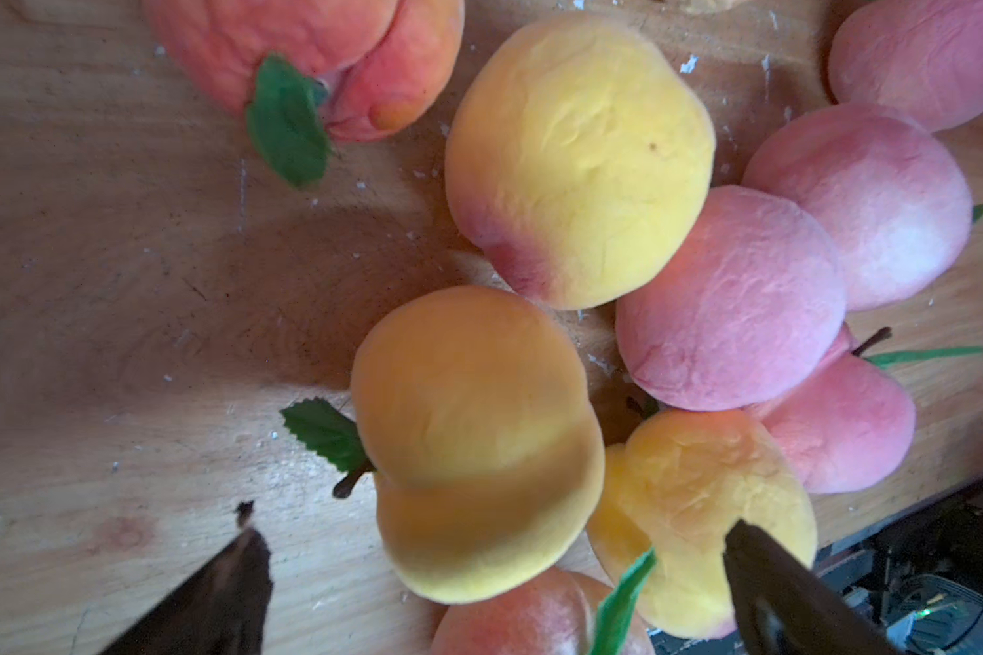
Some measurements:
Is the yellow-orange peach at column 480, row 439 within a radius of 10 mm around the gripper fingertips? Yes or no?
no
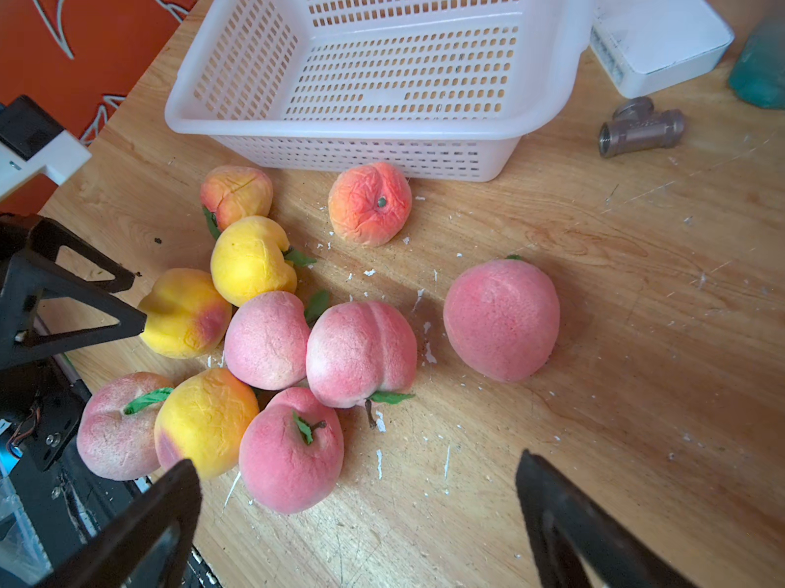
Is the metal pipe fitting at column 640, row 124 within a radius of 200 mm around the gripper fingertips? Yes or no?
no
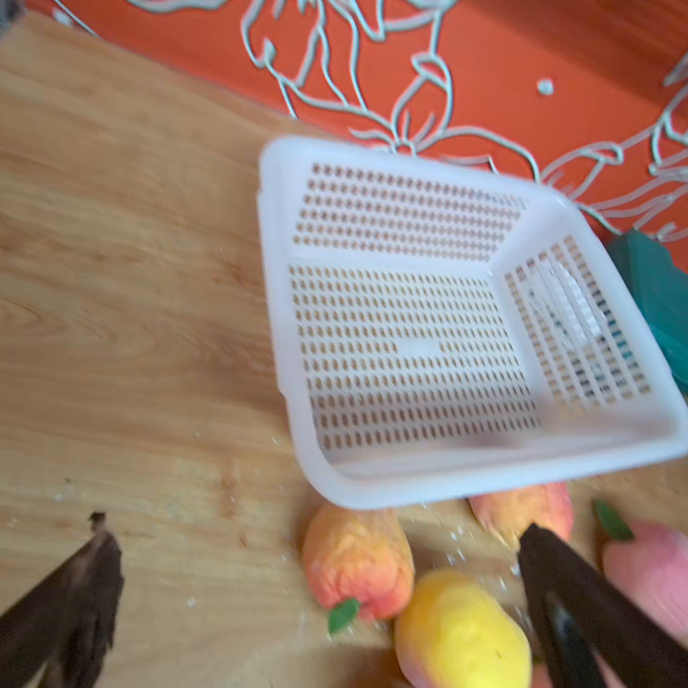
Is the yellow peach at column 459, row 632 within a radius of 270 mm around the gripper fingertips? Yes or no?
yes
